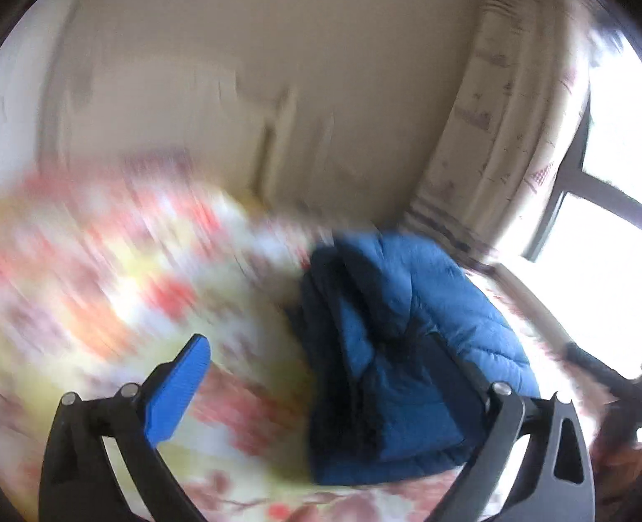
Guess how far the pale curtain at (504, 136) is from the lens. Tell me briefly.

The distance between the lens and the pale curtain at (504, 136) is 636 mm.

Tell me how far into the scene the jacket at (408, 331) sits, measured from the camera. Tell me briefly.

The jacket at (408, 331) is at a depth of 182 mm.

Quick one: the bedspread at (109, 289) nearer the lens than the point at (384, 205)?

yep

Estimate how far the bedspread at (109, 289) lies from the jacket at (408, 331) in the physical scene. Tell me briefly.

Measured in 3D, the distance from the jacket at (408, 331) to the bedspread at (109, 289) is 308 mm.

